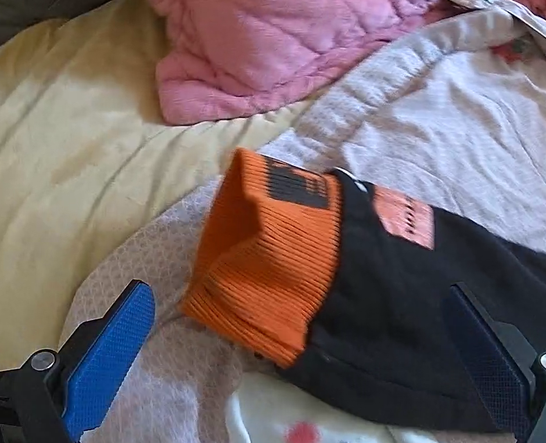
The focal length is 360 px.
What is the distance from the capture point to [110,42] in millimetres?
226

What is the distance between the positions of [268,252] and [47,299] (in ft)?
0.372

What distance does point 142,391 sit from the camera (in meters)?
0.136

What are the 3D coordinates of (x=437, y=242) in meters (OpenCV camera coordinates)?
(0.094, 0.013, 0.190)

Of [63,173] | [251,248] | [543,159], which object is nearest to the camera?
[251,248]

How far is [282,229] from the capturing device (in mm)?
132

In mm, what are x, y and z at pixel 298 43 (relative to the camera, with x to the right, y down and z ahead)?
(16, -124, 226)

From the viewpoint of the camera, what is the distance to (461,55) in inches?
11.10

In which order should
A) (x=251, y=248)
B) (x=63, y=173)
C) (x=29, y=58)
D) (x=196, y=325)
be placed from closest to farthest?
(x=251, y=248) → (x=196, y=325) → (x=63, y=173) → (x=29, y=58)

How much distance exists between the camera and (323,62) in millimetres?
258

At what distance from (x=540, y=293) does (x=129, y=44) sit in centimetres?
34.6

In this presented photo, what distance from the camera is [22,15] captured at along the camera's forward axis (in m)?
0.209

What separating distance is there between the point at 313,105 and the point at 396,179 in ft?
0.266

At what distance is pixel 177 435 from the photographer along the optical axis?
0.132m

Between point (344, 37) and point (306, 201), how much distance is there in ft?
0.594

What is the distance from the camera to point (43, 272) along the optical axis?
15.0cm

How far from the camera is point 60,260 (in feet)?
0.505

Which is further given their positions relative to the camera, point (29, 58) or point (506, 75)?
point (506, 75)

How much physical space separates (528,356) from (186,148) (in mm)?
195

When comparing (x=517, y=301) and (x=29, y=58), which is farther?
(x=29, y=58)

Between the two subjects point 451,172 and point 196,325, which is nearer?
point 196,325

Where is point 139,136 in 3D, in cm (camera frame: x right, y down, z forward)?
(-8.3, -5.0, 20.4)

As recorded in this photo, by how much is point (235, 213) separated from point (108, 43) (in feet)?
0.635
